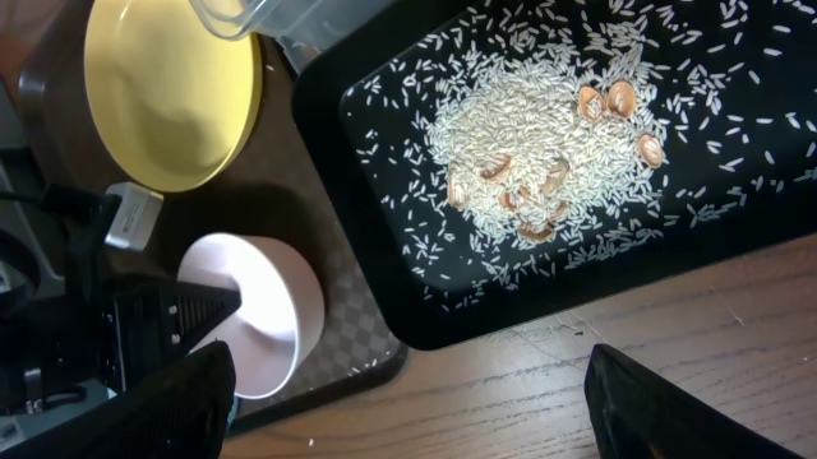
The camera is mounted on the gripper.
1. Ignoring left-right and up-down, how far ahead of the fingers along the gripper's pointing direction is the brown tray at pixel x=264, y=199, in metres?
roughly 0.230 metres
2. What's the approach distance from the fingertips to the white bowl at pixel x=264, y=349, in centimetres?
roughly 18.8 centimetres
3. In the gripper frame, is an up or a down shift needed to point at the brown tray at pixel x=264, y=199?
down
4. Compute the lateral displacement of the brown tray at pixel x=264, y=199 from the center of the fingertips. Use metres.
0.111 metres to the left
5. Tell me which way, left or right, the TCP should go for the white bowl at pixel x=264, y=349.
left
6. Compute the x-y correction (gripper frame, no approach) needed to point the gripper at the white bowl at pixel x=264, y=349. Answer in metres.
0.114 metres to the left, then 0.156 metres down
